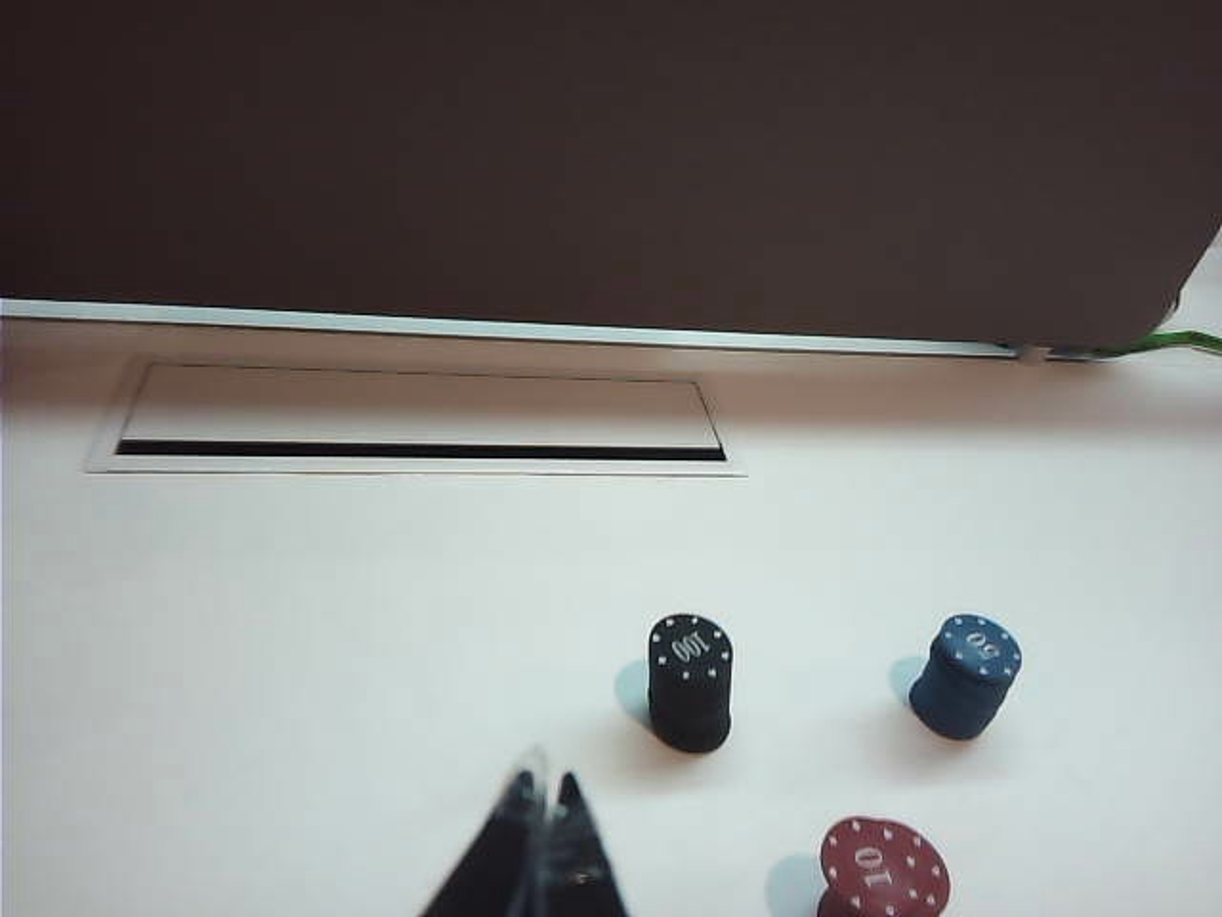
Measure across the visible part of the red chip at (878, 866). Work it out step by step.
Physical size ≈ 4.9 cm
Endpoints: (821, 866), (944, 866)
Size in pixels = 944 − 821 = 123 px
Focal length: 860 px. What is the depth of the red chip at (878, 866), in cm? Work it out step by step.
Depth = focal length × physical size ÷ size in pixels = 860 × 4.9 ÷ 123 = 34.3 cm
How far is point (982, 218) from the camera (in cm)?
64.2
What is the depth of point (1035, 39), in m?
0.554
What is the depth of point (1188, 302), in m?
0.923
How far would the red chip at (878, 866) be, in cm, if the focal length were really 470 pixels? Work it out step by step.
Depth = focal length × physical size ÷ size in pixels = 470 × 4.9 ÷ 123 = 18.7 cm
